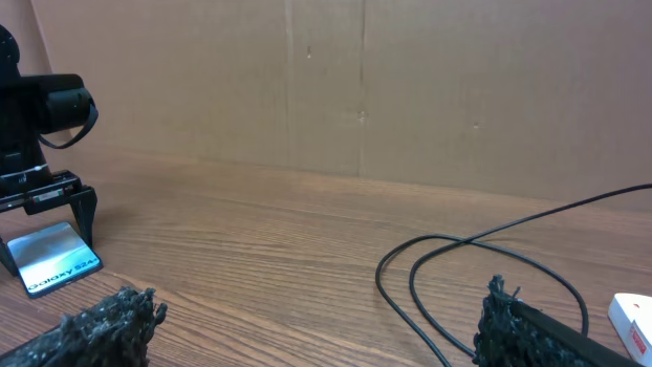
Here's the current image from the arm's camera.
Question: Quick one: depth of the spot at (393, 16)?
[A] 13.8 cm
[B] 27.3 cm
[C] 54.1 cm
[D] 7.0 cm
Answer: [C]

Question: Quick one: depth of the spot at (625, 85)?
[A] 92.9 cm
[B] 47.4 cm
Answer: [B]

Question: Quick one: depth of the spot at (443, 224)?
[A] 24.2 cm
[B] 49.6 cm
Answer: [B]

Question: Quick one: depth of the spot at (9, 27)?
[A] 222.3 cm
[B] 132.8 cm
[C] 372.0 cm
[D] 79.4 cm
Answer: [D]

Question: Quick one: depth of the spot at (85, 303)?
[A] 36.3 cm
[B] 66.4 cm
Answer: [A]

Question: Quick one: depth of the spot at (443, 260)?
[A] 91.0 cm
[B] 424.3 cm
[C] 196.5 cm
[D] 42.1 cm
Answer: [D]

